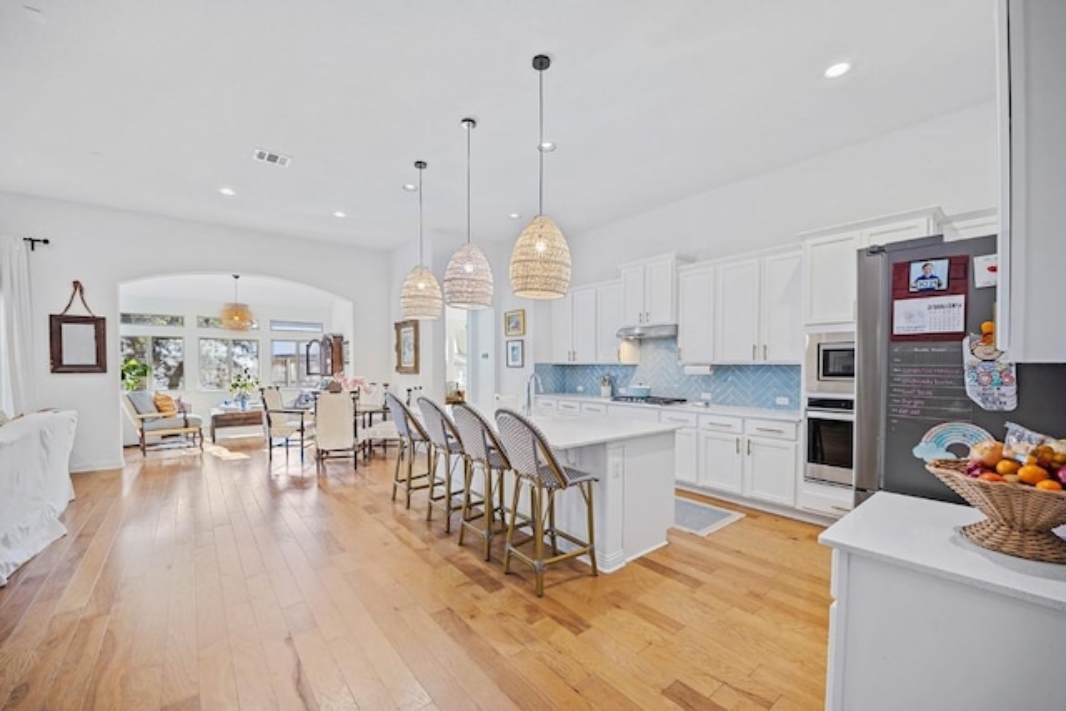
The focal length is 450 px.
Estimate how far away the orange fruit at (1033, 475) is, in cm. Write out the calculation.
Endpoints: (1017, 476), (1049, 476)
Actual size ≈ 7.2 cm
Apparent size = 1049 - 1017 = 32 px
Depth = focal length × actual size / apparent size = 450 × 7.2 / 32 = 101.2 cm
